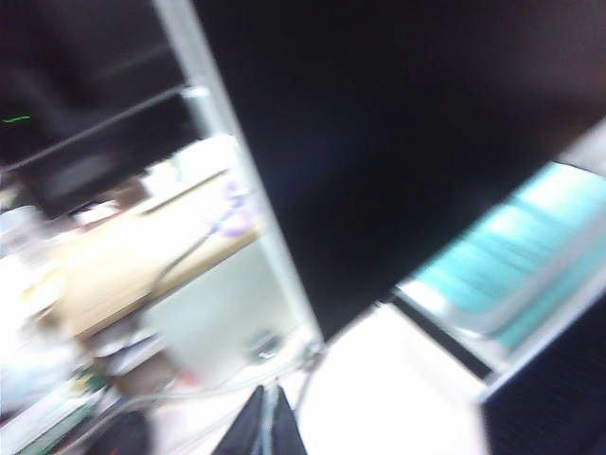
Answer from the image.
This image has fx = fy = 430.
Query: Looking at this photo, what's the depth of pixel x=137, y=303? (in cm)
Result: 47.4 centimeters.
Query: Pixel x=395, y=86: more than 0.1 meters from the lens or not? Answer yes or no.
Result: Yes.
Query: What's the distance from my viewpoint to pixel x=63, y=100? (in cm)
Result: 43.9 centimeters.
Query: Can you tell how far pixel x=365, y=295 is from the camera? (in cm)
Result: 32.5 centimeters.
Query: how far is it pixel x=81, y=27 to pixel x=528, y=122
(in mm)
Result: 419 millimeters.
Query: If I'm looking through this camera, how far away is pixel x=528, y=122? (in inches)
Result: 13.7 inches.
